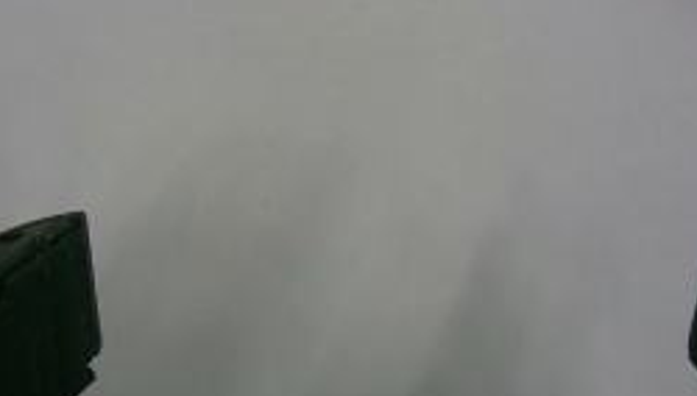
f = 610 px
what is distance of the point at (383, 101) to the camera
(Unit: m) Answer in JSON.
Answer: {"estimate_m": 0.20}
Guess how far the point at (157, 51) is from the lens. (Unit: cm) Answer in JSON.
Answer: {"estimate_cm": 20}
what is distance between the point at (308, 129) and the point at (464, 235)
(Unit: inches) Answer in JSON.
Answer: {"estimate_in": 2}
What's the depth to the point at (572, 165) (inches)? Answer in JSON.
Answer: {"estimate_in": 7}
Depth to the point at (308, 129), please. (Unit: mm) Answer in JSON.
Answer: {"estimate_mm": 188}
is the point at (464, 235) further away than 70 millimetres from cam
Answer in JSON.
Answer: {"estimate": true}
